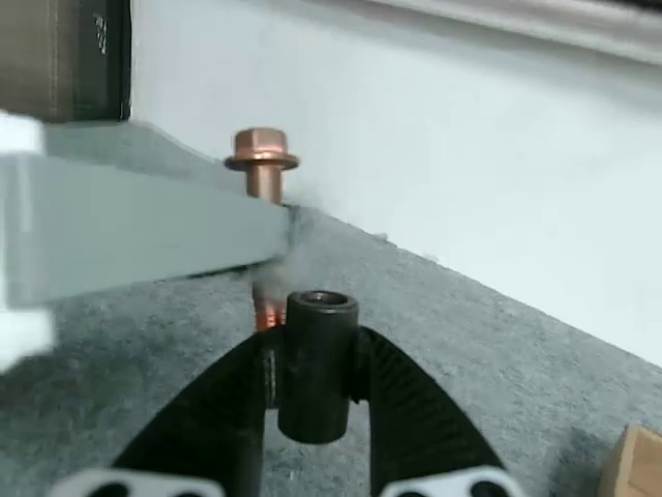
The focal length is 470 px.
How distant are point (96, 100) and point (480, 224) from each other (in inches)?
21.38

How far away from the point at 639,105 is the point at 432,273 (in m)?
0.226

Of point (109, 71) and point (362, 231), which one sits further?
point (109, 71)

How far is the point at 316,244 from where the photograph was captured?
0.475 m

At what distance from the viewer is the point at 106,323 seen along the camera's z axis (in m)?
0.310

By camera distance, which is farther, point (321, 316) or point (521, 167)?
point (521, 167)

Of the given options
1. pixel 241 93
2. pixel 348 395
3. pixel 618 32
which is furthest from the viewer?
pixel 241 93

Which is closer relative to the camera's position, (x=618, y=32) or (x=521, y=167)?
(x=618, y=32)

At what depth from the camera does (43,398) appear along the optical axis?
249 mm

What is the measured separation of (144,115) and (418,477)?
720mm

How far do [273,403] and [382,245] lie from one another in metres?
0.394

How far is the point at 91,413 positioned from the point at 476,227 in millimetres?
363

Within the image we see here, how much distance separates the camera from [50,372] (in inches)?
10.44

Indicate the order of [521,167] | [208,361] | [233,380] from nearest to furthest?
1. [233,380]
2. [208,361]
3. [521,167]

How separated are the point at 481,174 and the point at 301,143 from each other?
8.51 inches

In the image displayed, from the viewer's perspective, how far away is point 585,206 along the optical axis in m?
0.411

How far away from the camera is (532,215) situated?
0.437 m

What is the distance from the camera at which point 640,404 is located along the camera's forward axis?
360 mm

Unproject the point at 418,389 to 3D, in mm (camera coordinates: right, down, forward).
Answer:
(17, 31, 103)

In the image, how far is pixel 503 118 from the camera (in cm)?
42.7

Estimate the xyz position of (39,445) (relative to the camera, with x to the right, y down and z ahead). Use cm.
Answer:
(-14.7, 9.5, 22.5)

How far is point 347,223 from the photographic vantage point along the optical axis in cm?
54.5

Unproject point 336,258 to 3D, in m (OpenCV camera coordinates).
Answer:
(-0.006, 0.009, 0.460)
